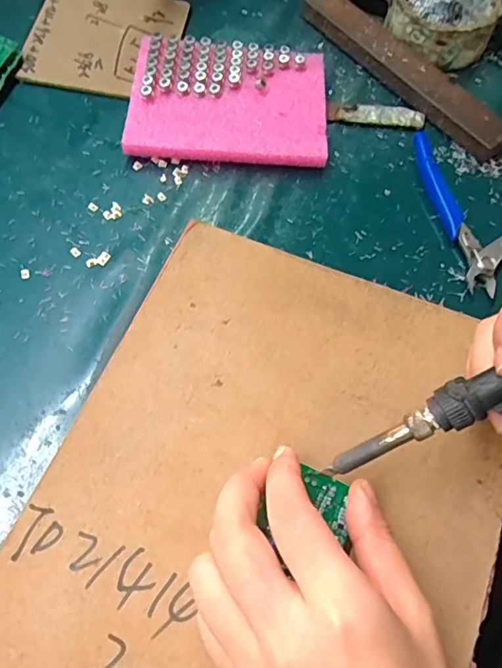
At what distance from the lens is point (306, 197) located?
35.1 centimetres

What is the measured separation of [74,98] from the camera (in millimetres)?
377

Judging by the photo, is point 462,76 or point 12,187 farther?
point 462,76

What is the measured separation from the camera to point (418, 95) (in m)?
0.378

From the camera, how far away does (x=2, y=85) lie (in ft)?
1.214

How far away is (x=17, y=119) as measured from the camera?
1.207 ft

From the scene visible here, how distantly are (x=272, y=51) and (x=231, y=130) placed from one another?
8.3 cm

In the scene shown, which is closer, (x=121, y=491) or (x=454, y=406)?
(x=454, y=406)

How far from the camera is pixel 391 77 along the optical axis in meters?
0.392

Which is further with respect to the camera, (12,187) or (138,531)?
(12,187)

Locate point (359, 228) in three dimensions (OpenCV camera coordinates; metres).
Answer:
(0.073, -0.071, 0.342)

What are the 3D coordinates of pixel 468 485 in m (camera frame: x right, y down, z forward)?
(0.109, 0.076, 0.256)

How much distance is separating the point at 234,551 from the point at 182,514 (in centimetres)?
6.0

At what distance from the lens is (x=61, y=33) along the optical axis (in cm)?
40.1

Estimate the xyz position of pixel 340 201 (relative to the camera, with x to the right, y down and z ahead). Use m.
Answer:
(0.061, -0.091, 0.351)

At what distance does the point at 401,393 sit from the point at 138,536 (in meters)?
0.152

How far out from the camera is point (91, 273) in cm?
31.6

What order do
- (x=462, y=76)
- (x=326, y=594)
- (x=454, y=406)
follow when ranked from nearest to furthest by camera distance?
(x=326, y=594) → (x=454, y=406) → (x=462, y=76)

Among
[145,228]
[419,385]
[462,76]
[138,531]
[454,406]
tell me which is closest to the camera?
[454,406]

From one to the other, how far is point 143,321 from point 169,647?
0.524 feet

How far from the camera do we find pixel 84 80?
0.383 metres

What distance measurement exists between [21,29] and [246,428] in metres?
0.363

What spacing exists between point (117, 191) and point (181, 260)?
3.18 inches
